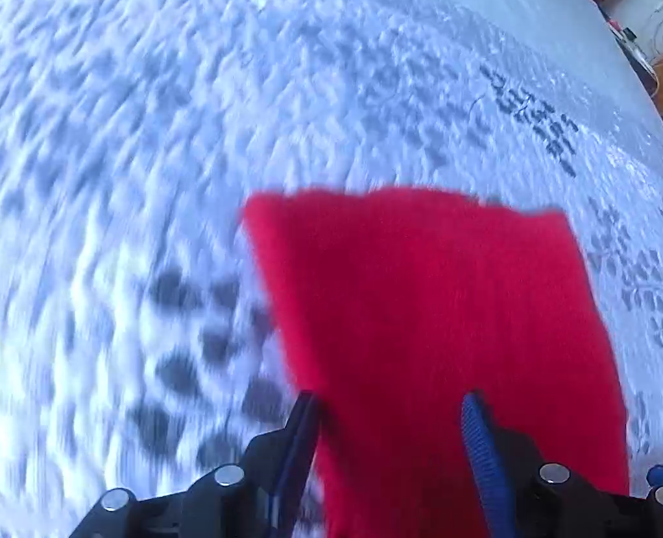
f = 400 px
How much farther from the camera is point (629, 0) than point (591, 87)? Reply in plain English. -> 66.7 cm, approximately.
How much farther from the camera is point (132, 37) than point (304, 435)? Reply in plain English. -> 12.9 cm, approximately.
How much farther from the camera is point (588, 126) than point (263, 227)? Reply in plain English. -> 32.7 cm, approximately.
